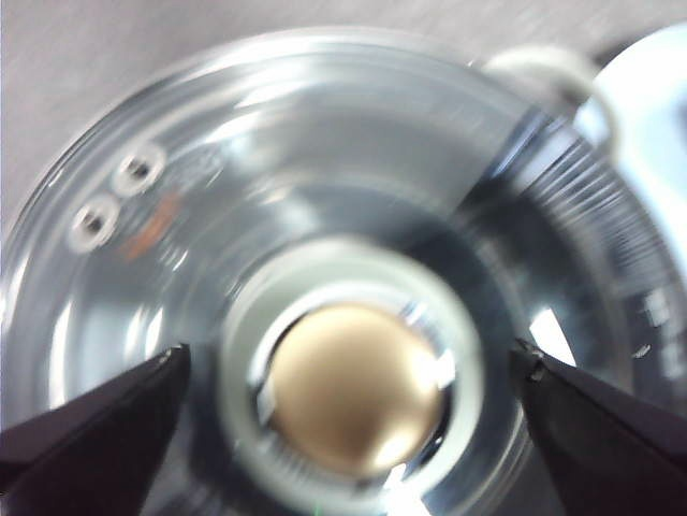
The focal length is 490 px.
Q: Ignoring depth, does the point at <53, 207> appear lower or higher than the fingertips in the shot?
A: higher
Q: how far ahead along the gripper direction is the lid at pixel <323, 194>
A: 8.1 cm
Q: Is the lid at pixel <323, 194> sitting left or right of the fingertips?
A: left
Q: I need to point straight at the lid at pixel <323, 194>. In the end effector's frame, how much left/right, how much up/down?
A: left by 1.1 cm and up by 2.7 cm
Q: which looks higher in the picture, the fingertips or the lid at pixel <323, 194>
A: the lid at pixel <323, 194>
